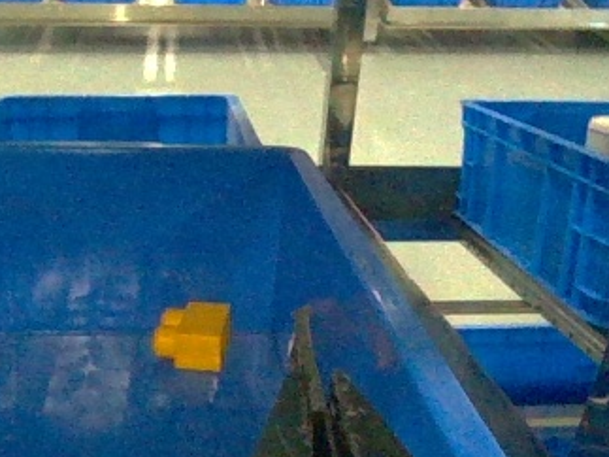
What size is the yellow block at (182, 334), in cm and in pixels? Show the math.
Physical size ≈ 6.3 cm
Edge pixels: (154, 332), (229, 339)
Size in the image = √((229 − 154)² + (339 − 332)²) = 75 px
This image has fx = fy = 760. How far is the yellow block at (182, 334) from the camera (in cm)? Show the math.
Distance = focal length × physical size ÷ size in the image = 760 × 6.3 ÷ 75 = 63.8 cm
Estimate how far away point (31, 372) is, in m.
0.606
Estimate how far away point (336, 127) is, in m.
1.054
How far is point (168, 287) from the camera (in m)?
0.659
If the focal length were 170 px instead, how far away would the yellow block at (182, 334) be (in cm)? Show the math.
Distance = focal length × physical size ÷ size in the image = 170 × 6.3 ÷ 75 = 14.3 cm
